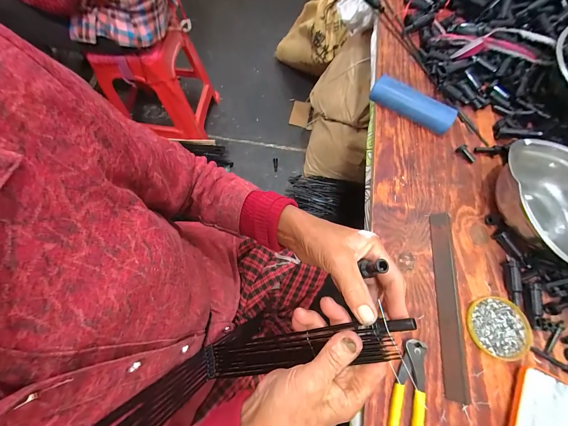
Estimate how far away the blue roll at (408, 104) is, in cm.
49.5
